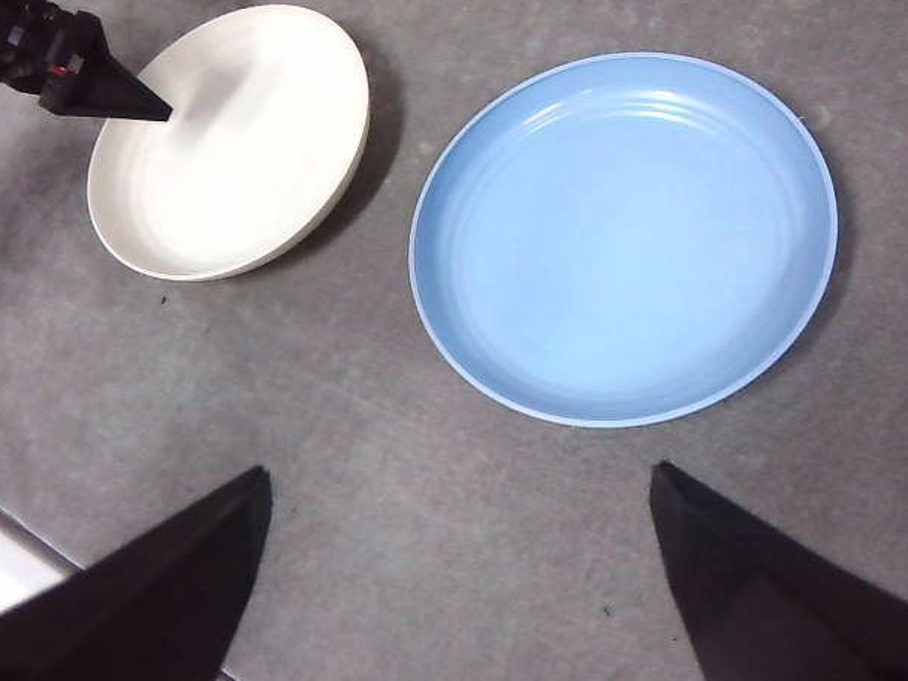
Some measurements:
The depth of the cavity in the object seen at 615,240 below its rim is 2.1 centimeters.
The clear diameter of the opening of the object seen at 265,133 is 18.6 centimeters.
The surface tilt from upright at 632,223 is 88 degrees.
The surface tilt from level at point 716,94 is 44 degrees.
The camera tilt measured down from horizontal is 64 degrees.
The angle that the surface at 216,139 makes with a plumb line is 87 degrees.
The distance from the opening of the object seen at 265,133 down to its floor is 2.3 centimeters.
